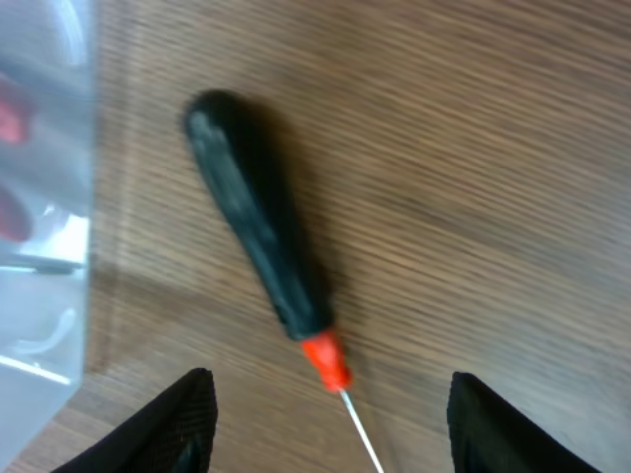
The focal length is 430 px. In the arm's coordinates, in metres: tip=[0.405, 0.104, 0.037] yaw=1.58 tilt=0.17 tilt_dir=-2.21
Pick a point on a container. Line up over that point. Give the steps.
Container: at (3, 50)
Where the gripper would land: (351, 293)
Error right in the picture ≈ -0.111 m
Error up in the picture ≈ 0.076 m
Picture right, in the arm's axes = (cos(yaw), sin(yaw)) = (cos(1.58), sin(1.58)) = (-0.009, 1.000)
Picture up, in the arm's axes = (-sin(yaw), cos(yaw)) = (-1.000, -0.009)
Move = error right × picture right + error up × picture up = -0.111 × (-0.009, 1.000) + 0.076 × (-1.000, -0.009) = (-0.075, -0.112) m
Target = tip + move = (0.405, 0.104) + (-0.075, -0.112) = (0.330, -0.008) m
Distance to move = √((-0.075)² + (-0.112)²) = 0.135 m
Lined up before the move (within 0.02 m)? 0.135 ≥ 0.02, so no
